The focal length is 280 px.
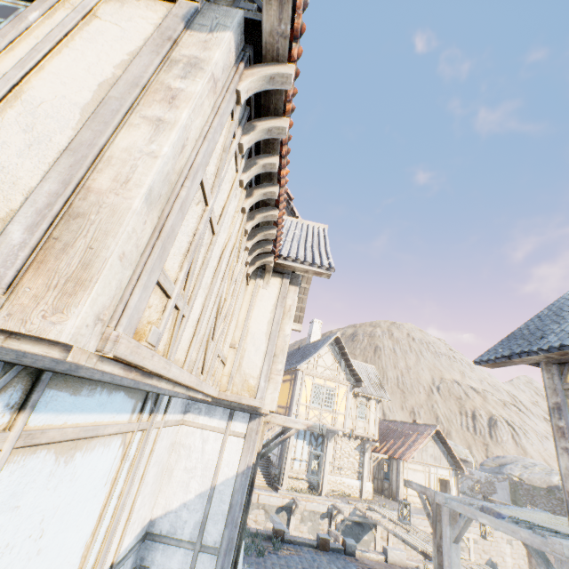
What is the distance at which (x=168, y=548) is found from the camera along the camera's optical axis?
4.88m

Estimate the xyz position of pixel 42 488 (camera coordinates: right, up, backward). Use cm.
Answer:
(-179, -151, -211)

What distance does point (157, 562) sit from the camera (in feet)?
15.7

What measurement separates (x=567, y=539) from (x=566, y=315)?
4.02 meters

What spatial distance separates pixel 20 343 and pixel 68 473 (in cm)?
179

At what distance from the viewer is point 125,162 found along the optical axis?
1.68 m

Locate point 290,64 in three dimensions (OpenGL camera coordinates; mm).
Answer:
(56, 2125, -2748)

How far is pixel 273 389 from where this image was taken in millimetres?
5609

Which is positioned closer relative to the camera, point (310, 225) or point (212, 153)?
point (212, 153)

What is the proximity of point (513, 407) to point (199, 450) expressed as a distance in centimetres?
9237

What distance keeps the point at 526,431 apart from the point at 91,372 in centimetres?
8494

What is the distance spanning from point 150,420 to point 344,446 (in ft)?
71.6

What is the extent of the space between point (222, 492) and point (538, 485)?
4609 cm

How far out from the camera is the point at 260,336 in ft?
19.5

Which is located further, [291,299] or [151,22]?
[291,299]

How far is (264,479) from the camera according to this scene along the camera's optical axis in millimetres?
18234

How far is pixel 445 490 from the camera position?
24406 mm

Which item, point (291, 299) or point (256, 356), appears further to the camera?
point (291, 299)

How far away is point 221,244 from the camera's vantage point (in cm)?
339

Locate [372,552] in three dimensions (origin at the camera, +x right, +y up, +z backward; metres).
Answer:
(3.27, -10.00, -10.62)

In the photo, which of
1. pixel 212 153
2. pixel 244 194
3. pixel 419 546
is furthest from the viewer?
pixel 419 546

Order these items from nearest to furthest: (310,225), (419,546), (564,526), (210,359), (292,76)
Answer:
(292,76) < (210,359) < (564,526) < (310,225) < (419,546)

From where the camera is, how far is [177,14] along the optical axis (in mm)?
2311
